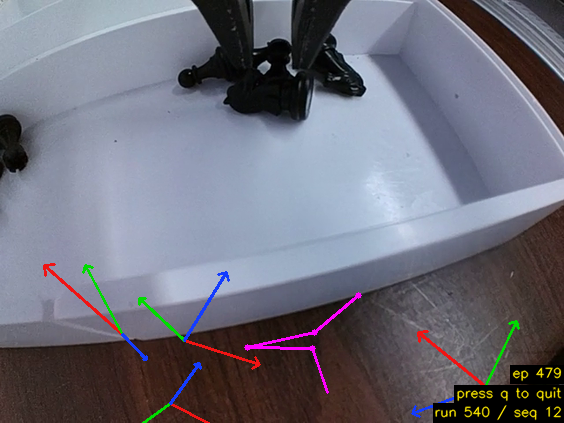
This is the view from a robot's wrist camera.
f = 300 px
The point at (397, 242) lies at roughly 4.6 cm from the camera.
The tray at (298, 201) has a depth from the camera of 9.1 cm.
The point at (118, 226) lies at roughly 8.7 cm from the camera.
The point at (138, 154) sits 9.9 cm from the camera.
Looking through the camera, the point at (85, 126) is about 10.6 cm away.
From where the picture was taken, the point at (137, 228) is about 8.6 cm away.
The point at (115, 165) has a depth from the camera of 9.7 cm.
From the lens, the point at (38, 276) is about 7.8 cm away.
